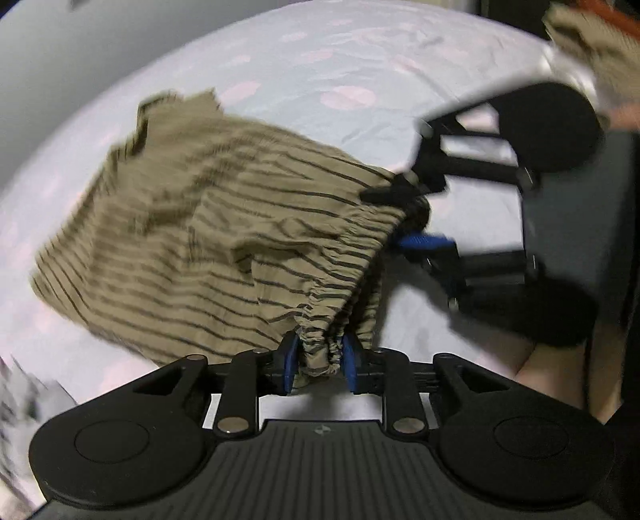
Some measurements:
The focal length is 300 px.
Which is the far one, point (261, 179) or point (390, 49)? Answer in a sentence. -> Looking at point (261, 179) and point (390, 49), the one further back is point (390, 49).
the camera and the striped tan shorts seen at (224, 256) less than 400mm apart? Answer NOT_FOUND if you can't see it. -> Yep.
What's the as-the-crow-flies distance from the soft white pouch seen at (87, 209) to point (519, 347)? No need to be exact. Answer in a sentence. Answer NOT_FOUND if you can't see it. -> NOT_FOUND
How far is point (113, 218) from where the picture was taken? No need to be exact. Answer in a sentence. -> Measured from the camera, point (113, 218) is 226mm away.
